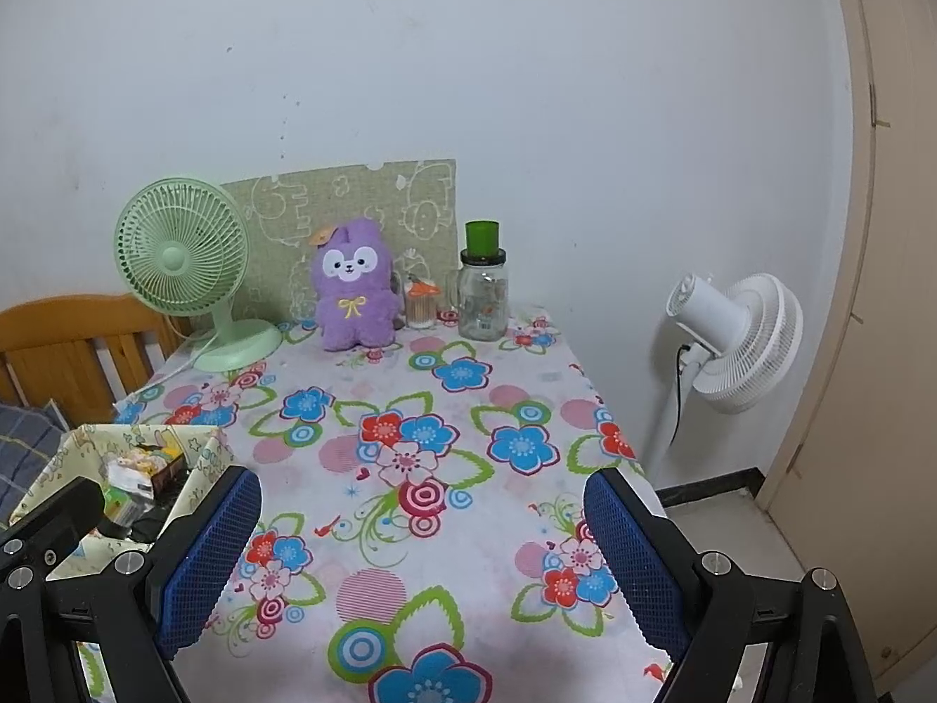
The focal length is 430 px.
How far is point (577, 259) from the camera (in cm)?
78.7
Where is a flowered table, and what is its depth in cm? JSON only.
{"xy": [425, 505], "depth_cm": 40.3}
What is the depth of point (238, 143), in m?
0.664
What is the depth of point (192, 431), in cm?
36.6
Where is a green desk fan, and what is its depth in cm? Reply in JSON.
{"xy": [183, 262], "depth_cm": 53.2}
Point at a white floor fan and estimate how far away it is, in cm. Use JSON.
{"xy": [734, 336], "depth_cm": 64.6}
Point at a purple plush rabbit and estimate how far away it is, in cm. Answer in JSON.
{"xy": [353, 290], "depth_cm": 68.0}
